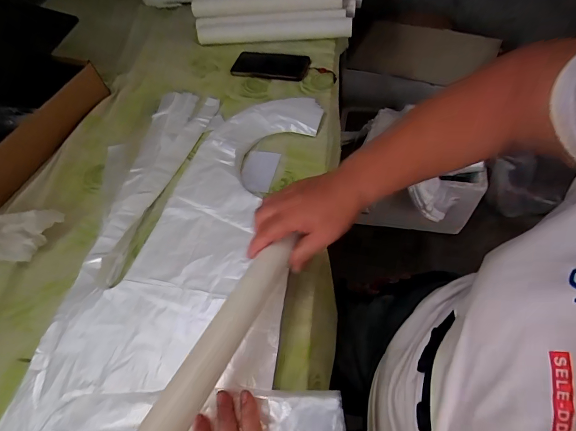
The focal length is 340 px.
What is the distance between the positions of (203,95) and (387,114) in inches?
26.37

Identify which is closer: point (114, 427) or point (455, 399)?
point (455, 399)

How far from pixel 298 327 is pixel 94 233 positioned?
1.213 feet

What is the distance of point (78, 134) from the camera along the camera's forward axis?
0.716 meters

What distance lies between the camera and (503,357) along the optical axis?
0.813ft

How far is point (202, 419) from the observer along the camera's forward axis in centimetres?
36.2

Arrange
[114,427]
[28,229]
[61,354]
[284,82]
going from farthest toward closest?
[284,82] > [28,229] > [61,354] > [114,427]

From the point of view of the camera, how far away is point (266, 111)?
0.636 m

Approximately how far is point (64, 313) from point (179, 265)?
0.523 feet

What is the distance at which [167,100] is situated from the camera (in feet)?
2.336

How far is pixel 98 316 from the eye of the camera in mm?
447

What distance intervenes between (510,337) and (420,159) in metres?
0.202

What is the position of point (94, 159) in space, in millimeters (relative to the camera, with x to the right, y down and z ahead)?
(-371, -107, 647)

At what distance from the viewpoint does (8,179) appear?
2.281 ft

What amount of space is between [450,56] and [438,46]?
6.9 cm

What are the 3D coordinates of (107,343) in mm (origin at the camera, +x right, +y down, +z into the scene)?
(-228, 162, 427)

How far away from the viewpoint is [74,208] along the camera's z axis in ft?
1.889

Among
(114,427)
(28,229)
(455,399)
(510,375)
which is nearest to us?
(510,375)

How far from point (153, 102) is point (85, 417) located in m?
0.613

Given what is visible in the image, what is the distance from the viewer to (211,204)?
0.535 metres

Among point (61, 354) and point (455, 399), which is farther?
point (61, 354)

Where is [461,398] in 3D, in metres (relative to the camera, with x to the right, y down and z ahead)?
(0.141, 0.149, 0.274)

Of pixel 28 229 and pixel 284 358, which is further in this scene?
pixel 28 229
